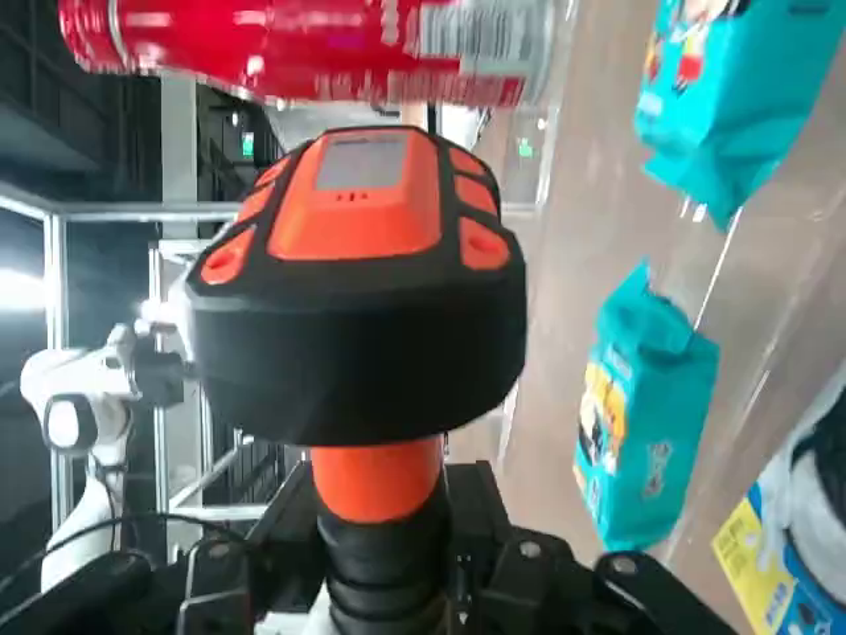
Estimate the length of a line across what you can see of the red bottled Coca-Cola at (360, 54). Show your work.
Physical size ≈ 18.6 cm
Endpoints: (72, 54), (547, 54)
Size in the image = 547 − 72 = 475 px
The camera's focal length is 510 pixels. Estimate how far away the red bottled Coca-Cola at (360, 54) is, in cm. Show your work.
Distance from the camera = focal length × physical size / size in the image = 510 × 18.6 / 475 = 20.0 cm
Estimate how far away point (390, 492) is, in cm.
10.0
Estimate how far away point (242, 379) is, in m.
0.074
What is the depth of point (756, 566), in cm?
18.5
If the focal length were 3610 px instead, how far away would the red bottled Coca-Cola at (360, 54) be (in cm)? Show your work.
Distance from the camera = focal length × physical size / size in the image = 3610 × 18.6 / 475 = 141.4 cm
